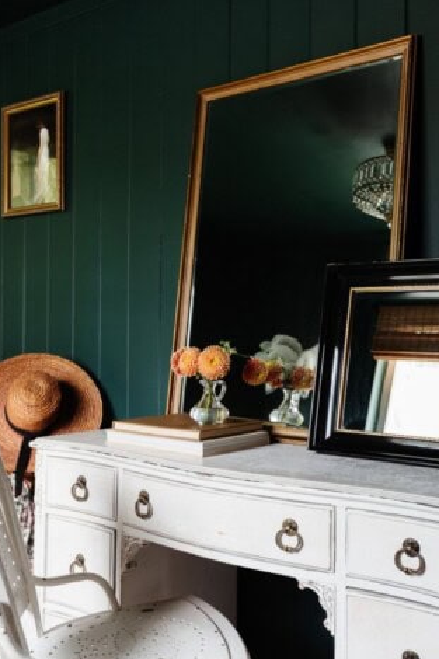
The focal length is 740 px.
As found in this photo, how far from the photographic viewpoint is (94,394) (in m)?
2.87

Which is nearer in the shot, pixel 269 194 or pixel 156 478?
pixel 156 478

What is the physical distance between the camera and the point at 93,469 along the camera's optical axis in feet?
6.65

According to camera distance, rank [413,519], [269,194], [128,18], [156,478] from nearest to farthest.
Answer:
[413,519]
[156,478]
[269,194]
[128,18]

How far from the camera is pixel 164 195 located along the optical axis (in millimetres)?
2697

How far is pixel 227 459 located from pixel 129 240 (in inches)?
47.1

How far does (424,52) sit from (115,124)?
1279 mm

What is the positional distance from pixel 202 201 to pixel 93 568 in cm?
121

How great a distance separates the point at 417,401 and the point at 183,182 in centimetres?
124

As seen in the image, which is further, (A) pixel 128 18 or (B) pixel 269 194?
(A) pixel 128 18

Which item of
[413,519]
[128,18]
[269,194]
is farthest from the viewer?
[128,18]

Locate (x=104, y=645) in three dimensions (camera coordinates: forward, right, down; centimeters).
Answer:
(166, -26, 70)

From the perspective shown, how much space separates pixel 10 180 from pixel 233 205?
4.34 ft

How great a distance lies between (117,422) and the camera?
6.97 feet

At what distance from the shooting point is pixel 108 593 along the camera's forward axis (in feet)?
6.04

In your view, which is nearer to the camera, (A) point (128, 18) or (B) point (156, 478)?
(B) point (156, 478)

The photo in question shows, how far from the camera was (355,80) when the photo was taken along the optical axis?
2133 mm

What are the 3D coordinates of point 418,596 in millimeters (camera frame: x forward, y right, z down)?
(1447, 391, 525)

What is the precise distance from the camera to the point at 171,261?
2.65m

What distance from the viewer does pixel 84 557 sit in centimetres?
206

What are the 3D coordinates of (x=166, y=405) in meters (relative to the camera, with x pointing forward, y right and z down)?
(2.62, -0.19, 0.27)

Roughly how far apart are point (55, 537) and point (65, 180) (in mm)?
1526

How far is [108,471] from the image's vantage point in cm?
199
